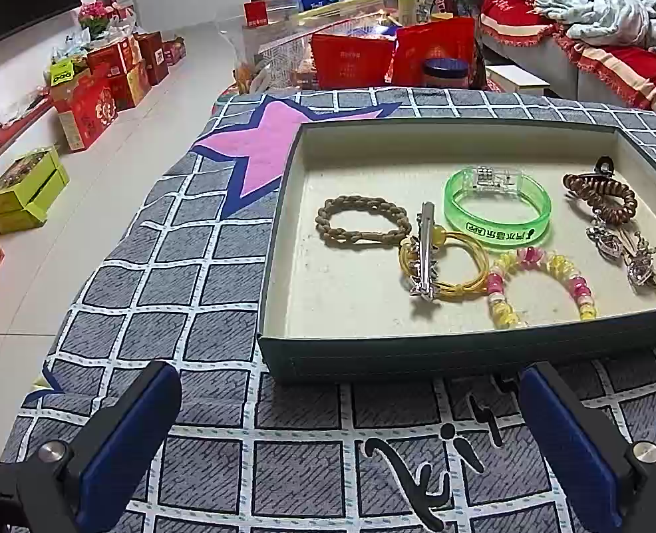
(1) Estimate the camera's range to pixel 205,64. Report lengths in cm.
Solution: 271.5
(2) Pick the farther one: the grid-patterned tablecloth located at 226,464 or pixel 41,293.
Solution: pixel 41,293
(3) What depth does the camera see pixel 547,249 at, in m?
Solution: 0.232
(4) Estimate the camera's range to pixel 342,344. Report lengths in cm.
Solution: 16.3
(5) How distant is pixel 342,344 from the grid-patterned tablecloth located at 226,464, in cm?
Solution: 7.4
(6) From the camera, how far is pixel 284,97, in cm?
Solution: 45.5
